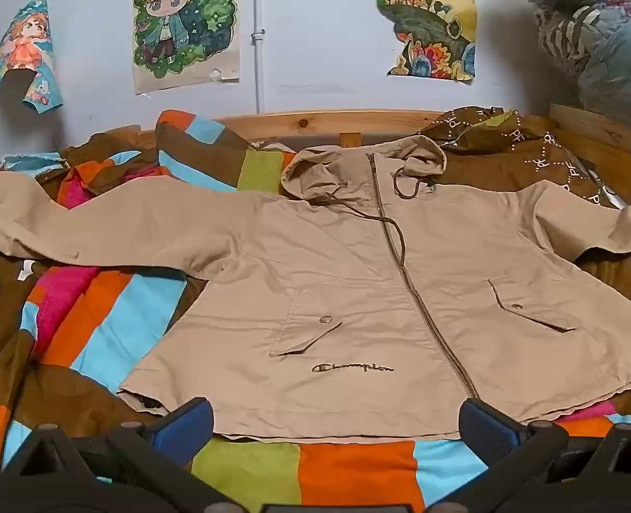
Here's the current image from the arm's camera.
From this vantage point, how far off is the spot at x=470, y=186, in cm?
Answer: Approximately 70.4 centimetres.
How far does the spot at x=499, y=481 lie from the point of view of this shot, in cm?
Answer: It's 6.0 centimetres away.
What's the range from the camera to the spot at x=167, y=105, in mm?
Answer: The camera is 838 millimetres from the spot at x=167, y=105.
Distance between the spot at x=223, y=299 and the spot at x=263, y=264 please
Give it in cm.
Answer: Around 9.5 centimetres, point to point.
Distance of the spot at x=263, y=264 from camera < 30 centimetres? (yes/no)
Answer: No.
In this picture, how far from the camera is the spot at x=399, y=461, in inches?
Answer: Roughly 10.0 inches from the viewpoint.
